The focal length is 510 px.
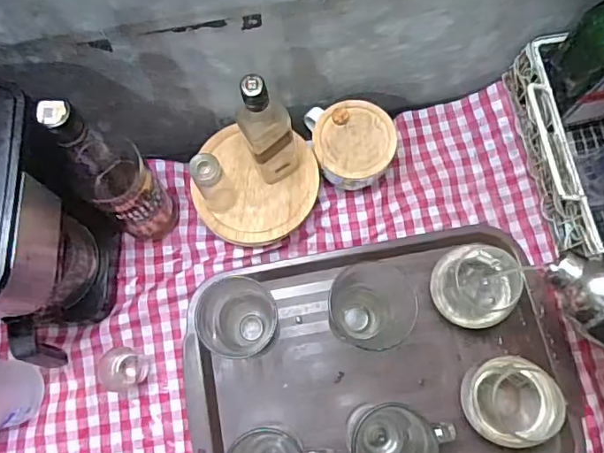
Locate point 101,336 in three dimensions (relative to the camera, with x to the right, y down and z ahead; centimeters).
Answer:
(-24.0, 13.1, 60.5)

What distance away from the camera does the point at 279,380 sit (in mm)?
605

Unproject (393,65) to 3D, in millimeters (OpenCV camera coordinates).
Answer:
(107, -191, 601)

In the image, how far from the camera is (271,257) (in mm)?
639

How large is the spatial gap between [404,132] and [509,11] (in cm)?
19.1

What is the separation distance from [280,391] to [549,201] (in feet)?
1.240

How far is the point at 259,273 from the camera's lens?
633mm

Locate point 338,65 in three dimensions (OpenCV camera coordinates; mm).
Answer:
(41, -184, 576)

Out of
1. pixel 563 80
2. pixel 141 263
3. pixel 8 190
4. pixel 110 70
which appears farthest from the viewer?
pixel 141 263

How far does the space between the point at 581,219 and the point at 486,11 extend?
0.236 meters

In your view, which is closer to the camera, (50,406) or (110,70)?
(110,70)

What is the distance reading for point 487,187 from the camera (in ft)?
2.145

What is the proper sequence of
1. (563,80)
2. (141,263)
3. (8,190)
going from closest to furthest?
(8,190)
(563,80)
(141,263)

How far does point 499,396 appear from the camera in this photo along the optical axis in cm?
58.7

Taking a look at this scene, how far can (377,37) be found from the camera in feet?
1.772

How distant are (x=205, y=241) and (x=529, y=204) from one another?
15.67 inches

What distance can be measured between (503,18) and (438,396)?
1.405 ft

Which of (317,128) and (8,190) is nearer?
(8,190)

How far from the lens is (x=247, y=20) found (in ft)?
1.564

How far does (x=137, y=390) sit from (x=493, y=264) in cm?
44.2

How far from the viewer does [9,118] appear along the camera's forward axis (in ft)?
1.349

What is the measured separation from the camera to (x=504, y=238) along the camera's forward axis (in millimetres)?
639

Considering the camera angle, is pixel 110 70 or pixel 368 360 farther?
pixel 368 360
